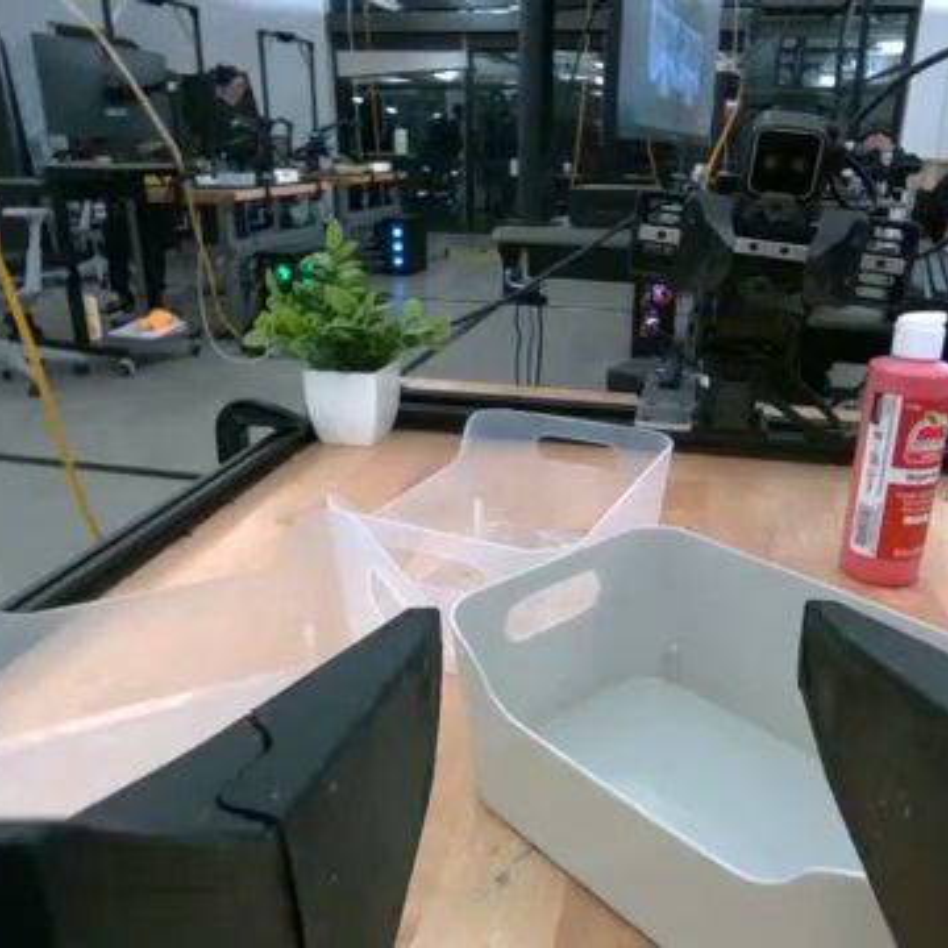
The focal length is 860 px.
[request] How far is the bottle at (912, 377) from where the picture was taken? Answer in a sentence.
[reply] I'd say 48.0 centimetres.
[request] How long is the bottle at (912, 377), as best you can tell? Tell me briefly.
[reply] About 16.2 centimetres, I think.
